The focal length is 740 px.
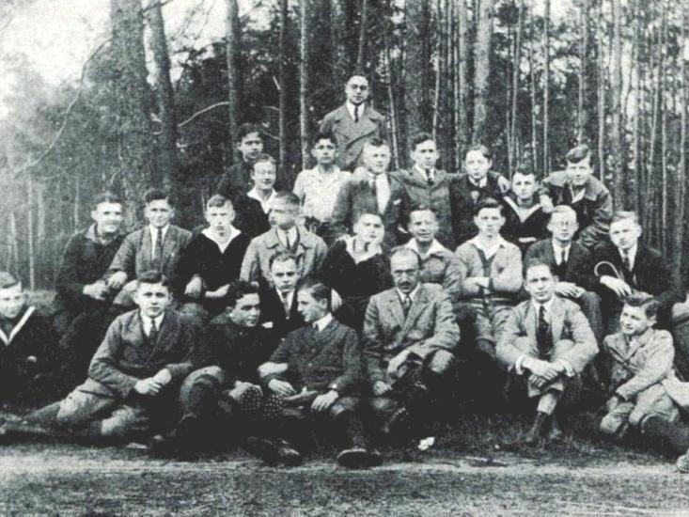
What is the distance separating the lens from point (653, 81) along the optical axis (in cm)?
1062

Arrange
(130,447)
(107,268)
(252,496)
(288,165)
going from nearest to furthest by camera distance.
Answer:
(252,496) → (130,447) → (107,268) → (288,165)

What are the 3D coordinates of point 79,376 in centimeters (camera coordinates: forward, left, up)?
(444, 160, -71)

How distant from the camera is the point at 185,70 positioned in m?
8.88

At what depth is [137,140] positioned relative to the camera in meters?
5.97

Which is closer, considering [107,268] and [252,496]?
[252,496]

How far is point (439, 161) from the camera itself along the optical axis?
27.1 feet

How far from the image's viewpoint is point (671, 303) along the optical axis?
14.6ft

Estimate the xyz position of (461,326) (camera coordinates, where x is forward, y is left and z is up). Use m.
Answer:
(4.45, -0.70, -0.41)

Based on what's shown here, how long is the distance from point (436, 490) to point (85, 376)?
2.31m

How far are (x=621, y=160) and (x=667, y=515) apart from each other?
299 inches

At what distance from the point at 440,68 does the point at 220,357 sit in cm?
832

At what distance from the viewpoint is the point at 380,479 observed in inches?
134

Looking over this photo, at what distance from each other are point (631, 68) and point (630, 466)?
26.9 feet

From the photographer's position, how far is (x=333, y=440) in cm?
386

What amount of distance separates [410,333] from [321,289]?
57 centimetres

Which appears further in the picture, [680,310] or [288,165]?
[288,165]

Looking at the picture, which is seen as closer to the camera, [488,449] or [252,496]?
[252,496]

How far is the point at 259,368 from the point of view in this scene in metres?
3.96

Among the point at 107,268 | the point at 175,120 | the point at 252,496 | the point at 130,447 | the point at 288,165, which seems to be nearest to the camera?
the point at 252,496

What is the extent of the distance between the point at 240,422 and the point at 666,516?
81.5 inches

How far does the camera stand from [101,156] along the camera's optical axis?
8982mm

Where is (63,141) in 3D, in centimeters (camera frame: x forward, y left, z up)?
(894, 340, 142)
